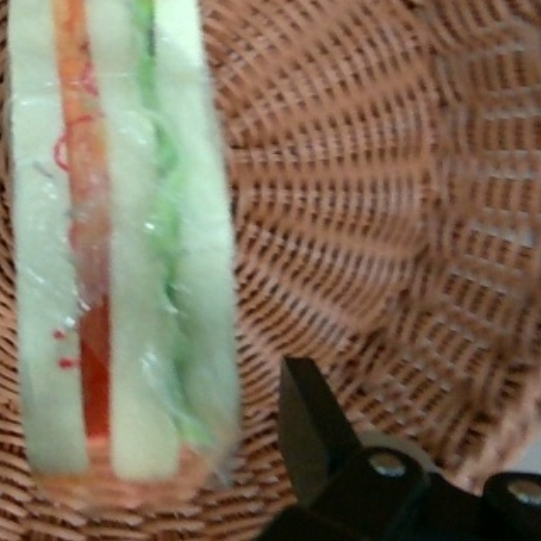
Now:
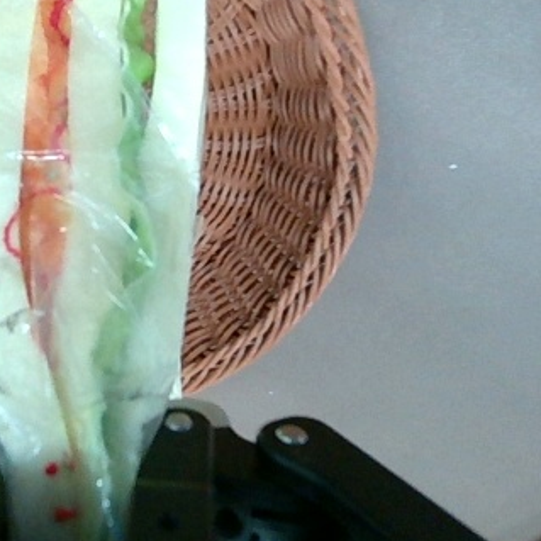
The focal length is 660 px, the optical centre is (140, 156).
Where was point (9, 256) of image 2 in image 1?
moved
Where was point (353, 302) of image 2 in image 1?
hidden
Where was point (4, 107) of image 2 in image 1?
moved
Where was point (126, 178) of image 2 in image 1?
moved
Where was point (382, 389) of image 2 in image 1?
out of view
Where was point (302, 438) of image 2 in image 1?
on the gripper
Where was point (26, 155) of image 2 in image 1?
moved
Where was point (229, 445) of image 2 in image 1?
on the gripper
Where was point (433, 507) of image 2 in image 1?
on the gripper
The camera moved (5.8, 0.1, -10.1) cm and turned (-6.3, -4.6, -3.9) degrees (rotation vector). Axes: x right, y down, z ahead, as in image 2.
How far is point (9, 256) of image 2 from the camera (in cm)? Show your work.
Same point in image 1: it moved, so can't triangulate
Depth by eye: about 11.2 cm
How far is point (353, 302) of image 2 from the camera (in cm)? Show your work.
Same point in image 1: hidden, so can't triangulate
Depth by eye: about 36.2 cm
